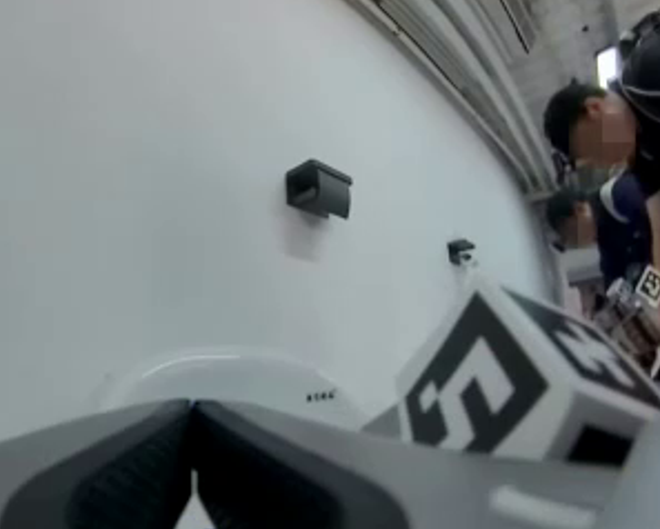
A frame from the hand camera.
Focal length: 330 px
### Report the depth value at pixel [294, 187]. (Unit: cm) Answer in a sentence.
From the lens, pixel [294, 187] is about 90.4 centimetres away.

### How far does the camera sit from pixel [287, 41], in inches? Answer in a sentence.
Along the camera's viewing axis, pixel [287, 41] is 43.1 inches out.

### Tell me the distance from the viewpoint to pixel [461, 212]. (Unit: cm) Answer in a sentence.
The z-distance from the camera to pixel [461, 212] is 202.6 centimetres.

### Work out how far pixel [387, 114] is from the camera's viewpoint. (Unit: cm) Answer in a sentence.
The distance between the lens and pixel [387, 114] is 155.4 centimetres.

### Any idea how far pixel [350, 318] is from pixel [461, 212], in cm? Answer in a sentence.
The actual distance between pixel [350, 318] and pixel [461, 212] is close to 129.4 centimetres.

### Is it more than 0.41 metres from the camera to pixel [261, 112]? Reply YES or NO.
YES

